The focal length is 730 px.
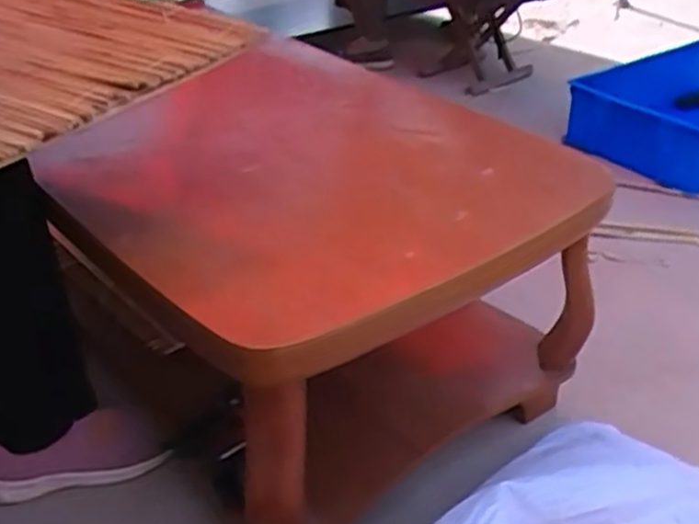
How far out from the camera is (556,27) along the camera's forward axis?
2.42m

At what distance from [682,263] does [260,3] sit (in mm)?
1626

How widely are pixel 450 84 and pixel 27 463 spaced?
1.43m

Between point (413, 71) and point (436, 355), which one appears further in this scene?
point (413, 71)

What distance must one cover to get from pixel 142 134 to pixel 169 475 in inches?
17.02

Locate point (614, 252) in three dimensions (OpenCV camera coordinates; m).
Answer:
(0.500, -0.018, 1.358)

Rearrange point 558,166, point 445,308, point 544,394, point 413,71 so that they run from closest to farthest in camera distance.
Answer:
point 445,308, point 558,166, point 544,394, point 413,71

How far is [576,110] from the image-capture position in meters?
1.68

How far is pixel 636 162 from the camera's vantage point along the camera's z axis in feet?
5.47

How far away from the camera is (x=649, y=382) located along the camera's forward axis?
3.569ft

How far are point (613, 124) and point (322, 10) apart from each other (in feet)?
3.86

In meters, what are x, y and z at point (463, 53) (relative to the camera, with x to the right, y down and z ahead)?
(0.322, -0.588, 2.065)

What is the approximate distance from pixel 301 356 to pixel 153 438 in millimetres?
431

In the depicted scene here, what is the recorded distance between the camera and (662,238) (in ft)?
4.57

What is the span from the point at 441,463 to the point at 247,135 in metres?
0.50

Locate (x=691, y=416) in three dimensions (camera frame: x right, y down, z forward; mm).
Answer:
(493, 223, 1033)

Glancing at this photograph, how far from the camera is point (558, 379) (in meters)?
1.00

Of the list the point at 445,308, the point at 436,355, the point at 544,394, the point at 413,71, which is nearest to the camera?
the point at 445,308

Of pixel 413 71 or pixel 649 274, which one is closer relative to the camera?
pixel 649 274

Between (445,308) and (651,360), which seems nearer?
(445,308)

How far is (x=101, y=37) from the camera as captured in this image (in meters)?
0.89

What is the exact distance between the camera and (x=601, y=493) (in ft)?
2.44

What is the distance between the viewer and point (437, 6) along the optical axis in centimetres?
216.7
